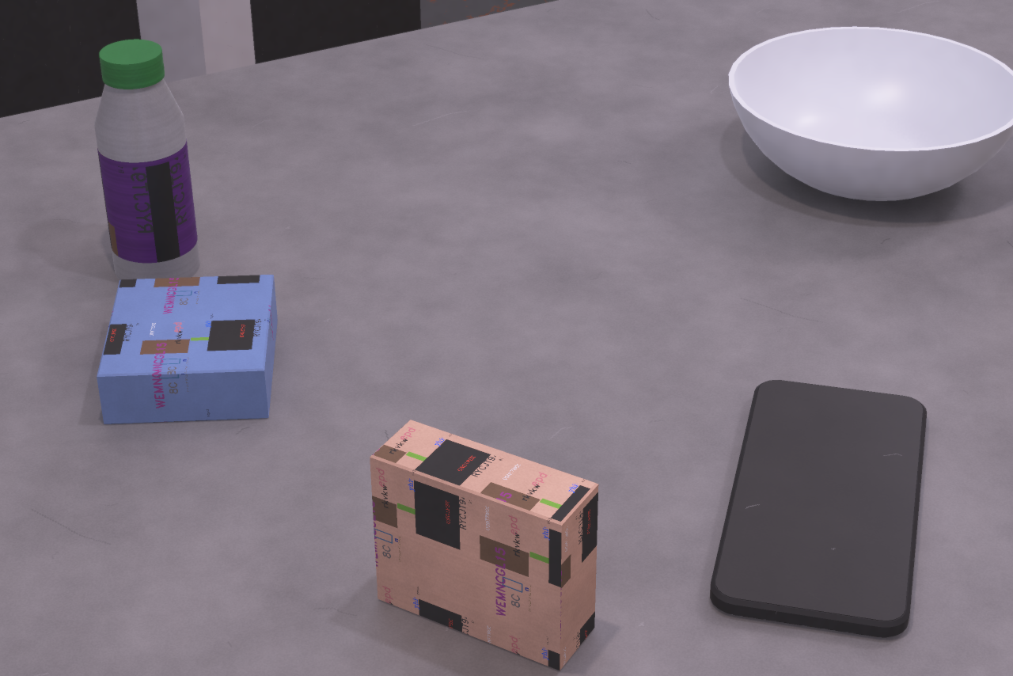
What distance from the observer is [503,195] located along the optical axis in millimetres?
1009

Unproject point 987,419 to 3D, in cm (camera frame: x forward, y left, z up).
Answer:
(82.5, -21.8, -3.7)

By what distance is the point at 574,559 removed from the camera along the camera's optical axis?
26.31 inches

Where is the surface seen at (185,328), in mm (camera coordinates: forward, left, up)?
(843, 149, 5)

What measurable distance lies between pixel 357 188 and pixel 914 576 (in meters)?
0.417

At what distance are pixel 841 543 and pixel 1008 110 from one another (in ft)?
1.209

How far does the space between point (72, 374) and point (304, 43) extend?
5.865 feet

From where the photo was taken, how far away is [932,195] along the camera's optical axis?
100.6cm

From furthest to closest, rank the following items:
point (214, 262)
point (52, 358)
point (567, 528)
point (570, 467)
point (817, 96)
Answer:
1. point (817, 96)
2. point (214, 262)
3. point (52, 358)
4. point (570, 467)
5. point (567, 528)

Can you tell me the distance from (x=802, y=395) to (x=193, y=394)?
0.276m

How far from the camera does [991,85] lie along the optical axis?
3.381 feet

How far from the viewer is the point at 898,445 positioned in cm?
79.5

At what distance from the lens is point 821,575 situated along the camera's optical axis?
721 mm

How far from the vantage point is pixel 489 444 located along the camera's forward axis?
811 millimetres

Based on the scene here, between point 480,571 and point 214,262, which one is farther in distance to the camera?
point 214,262

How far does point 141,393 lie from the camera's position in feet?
2.679

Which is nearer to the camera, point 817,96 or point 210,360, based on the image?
point 210,360
